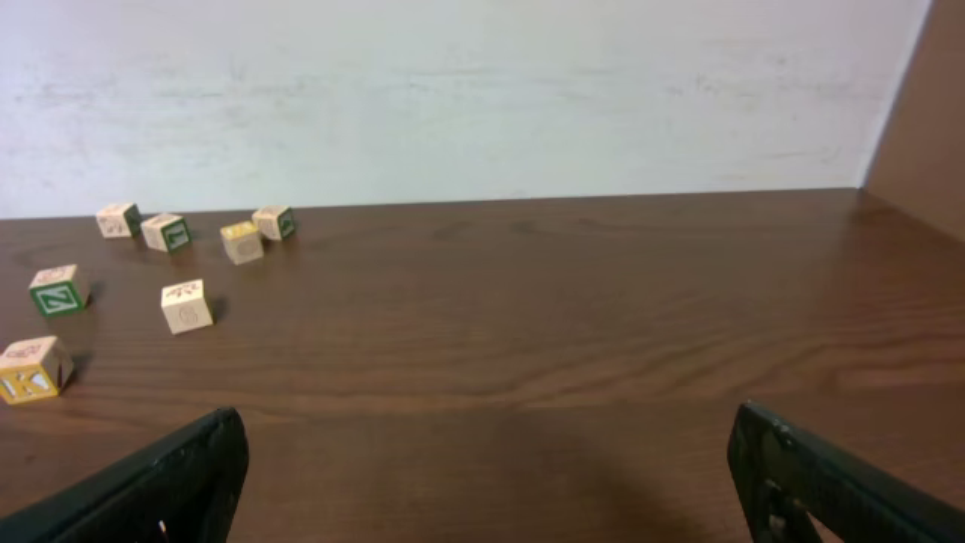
To fit around the pale block seen at (186,309), the fingers should spread 1.3 inches.
